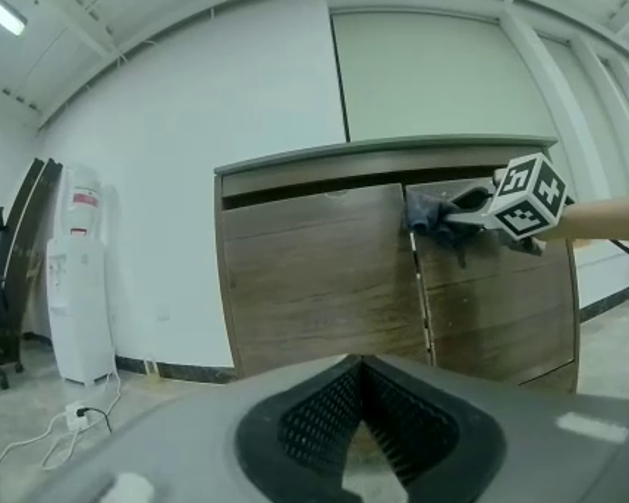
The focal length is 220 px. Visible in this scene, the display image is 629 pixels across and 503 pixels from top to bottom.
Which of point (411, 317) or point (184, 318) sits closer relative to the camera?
point (411, 317)

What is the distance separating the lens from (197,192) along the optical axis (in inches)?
42.80

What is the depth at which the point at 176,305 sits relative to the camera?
107.0 cm

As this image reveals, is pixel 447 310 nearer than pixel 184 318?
Yes

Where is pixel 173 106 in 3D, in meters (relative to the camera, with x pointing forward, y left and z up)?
(1.185, 0.940, 0.911)

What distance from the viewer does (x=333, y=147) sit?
1.280 feet

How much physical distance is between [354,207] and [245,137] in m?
0.943

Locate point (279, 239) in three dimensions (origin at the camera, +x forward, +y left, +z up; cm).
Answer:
(41.3, 6.6, 2.2)

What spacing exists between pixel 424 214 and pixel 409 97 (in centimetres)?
121.6

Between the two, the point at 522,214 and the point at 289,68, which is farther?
the point at 289,68

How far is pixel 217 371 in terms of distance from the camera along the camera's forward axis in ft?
3.295

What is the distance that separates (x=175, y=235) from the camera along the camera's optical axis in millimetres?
1095

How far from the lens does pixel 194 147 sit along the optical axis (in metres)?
1.117

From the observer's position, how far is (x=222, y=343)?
3.321 feet

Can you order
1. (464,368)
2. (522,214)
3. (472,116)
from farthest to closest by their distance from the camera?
(472,116), (464,368), (522,214)

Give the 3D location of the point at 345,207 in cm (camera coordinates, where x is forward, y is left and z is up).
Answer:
(39.6, -5.5, 8.1)

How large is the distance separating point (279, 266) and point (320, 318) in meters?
0.122

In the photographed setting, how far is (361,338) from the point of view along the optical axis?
0.376 metres

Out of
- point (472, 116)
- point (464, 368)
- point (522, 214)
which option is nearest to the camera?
point (522, 214)

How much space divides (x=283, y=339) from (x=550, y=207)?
0.456m

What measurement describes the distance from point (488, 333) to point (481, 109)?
143.5 cm

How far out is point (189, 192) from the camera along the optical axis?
109.6 centimetres

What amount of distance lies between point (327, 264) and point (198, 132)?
1214 mm
